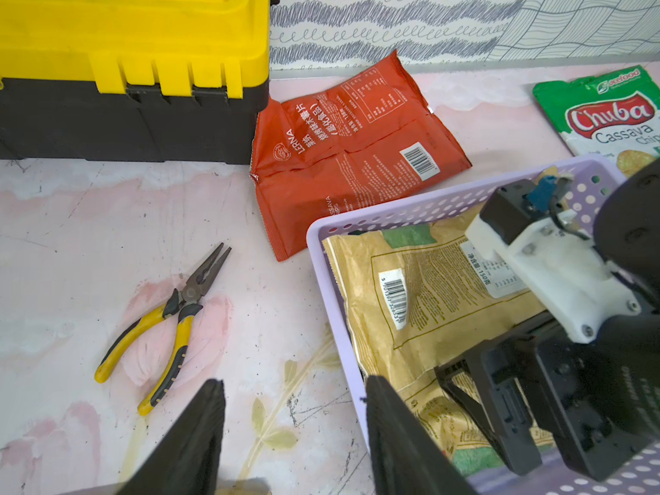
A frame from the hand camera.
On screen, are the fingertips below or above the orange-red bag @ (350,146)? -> below
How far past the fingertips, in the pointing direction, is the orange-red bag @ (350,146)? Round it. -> 32 cm
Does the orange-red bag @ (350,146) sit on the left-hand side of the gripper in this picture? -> no
